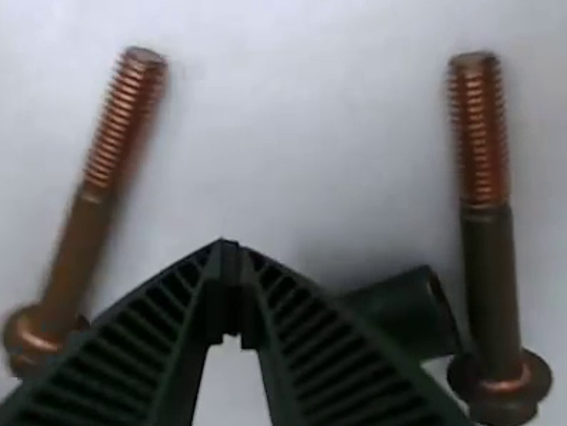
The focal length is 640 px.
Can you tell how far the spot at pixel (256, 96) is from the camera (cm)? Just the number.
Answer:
13
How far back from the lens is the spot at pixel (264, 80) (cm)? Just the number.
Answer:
13
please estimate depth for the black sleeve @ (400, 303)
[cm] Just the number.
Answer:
13
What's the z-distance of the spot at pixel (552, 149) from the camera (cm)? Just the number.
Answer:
13
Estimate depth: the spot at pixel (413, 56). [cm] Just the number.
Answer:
12
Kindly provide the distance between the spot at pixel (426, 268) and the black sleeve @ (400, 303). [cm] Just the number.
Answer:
1
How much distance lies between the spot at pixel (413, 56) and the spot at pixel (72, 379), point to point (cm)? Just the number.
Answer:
8
